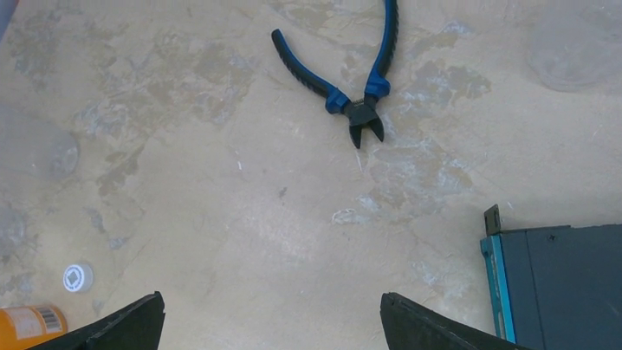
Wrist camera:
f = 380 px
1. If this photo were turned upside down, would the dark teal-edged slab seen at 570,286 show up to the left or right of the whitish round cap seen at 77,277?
left
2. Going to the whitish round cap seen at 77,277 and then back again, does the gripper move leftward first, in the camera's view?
yes
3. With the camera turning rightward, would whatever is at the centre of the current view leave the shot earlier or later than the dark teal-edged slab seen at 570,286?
earlier
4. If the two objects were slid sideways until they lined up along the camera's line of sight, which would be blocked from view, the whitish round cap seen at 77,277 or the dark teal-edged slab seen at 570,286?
the whitish round cap
